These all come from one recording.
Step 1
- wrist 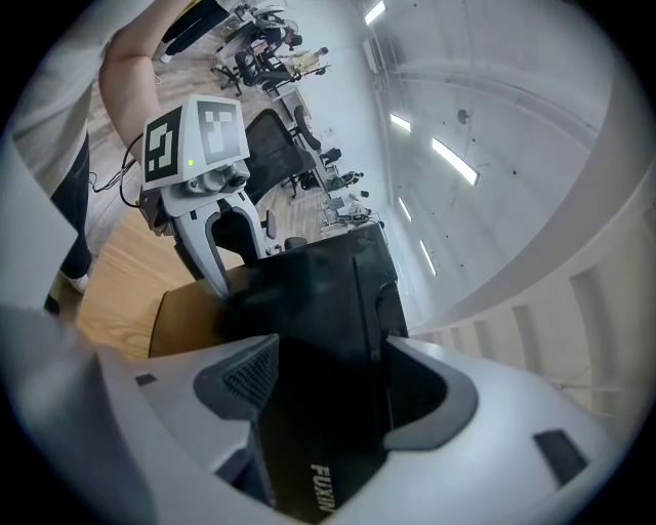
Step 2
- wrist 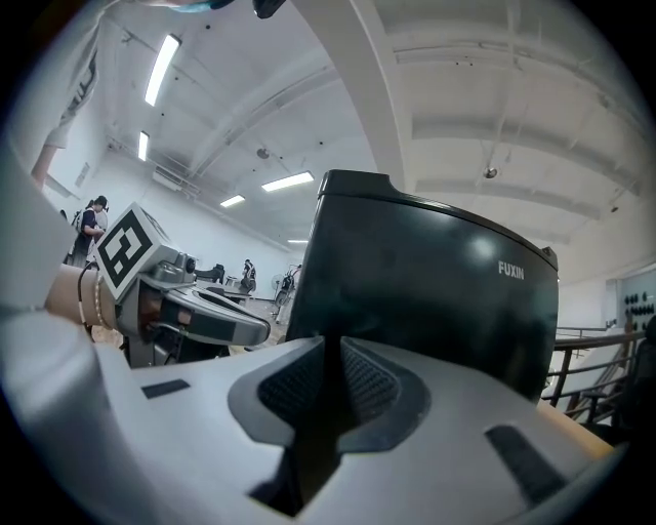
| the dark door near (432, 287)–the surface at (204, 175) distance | 5.96 m. |
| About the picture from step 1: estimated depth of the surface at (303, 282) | 0.12 m. |
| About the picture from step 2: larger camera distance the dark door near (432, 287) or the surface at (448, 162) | The surface at (448, 162). |
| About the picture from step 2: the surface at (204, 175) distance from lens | 3.61 m. |
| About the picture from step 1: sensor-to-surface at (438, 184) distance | 3.64 m. |
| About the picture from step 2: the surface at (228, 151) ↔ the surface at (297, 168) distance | 1.74 m. |
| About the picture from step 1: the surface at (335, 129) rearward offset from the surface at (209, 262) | 4.03 m. |
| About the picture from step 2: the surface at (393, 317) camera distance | 0.11 m. |
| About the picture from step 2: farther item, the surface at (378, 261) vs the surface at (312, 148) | The surface at (312, 148). |
